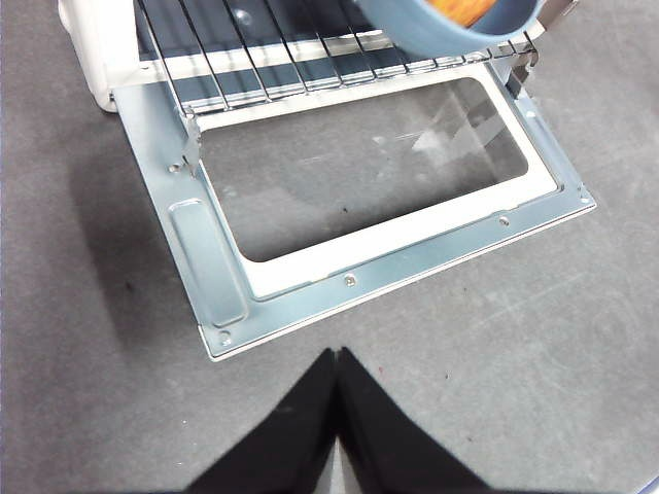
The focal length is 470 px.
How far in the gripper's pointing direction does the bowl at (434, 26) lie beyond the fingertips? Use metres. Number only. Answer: 0.145
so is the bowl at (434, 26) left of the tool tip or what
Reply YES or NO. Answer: NO
